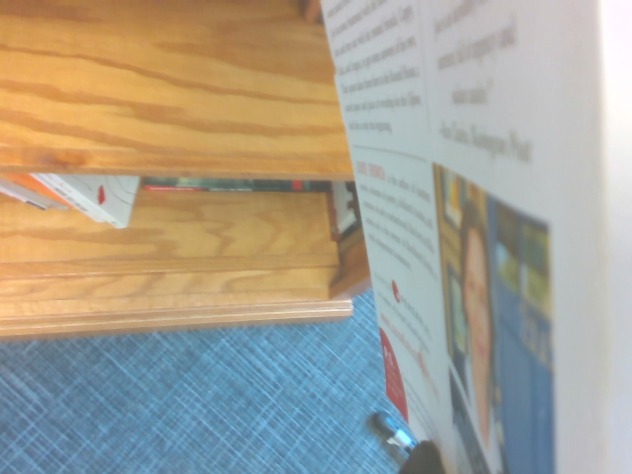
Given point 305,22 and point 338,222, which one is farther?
point 338,222

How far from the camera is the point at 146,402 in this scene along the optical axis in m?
0.934

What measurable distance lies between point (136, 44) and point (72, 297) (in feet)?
1.404

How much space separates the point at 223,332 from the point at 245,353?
5.1 cm

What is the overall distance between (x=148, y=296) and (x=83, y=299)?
0.088 meters

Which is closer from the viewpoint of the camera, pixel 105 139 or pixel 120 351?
pixel 105 139

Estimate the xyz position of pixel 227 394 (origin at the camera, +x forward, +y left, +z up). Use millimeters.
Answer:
(978, 146, -266)

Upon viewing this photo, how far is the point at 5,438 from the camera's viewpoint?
85.8 cm

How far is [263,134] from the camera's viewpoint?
582 mm

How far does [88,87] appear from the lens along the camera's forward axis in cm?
54.0

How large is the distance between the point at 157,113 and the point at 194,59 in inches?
2.73

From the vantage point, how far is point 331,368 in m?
1.049

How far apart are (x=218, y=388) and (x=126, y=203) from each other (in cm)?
33.5

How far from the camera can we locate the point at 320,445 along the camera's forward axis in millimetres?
1004

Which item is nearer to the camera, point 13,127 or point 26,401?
point 13,127

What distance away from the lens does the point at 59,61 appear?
21.18 inches

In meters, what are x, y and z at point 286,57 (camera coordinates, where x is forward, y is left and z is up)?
(0.616, 0.031, 0.178)

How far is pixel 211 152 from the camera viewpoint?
0.560 meters

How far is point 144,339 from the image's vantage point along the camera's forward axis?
0.961m

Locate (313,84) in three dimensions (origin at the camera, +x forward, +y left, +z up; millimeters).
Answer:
(616, 4, 151)

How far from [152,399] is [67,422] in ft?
0.403
